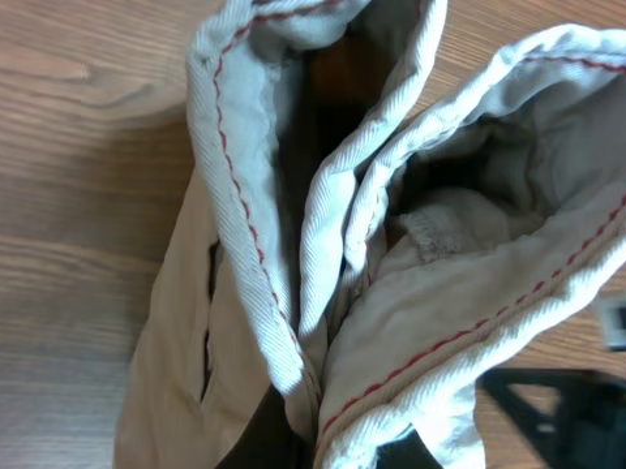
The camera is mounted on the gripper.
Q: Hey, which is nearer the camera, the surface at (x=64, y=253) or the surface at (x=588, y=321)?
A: surface at (x=64, y=253)
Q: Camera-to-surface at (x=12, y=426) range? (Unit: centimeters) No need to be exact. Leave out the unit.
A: 30
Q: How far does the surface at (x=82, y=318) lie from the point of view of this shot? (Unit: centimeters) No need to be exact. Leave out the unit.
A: 30
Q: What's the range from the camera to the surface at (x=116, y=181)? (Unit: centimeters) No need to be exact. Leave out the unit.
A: 30
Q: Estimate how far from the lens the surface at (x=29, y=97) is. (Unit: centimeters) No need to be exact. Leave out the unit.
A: 29
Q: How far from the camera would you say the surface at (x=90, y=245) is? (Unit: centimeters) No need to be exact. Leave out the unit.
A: 30
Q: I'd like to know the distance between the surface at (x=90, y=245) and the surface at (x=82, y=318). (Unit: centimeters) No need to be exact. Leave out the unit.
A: 5
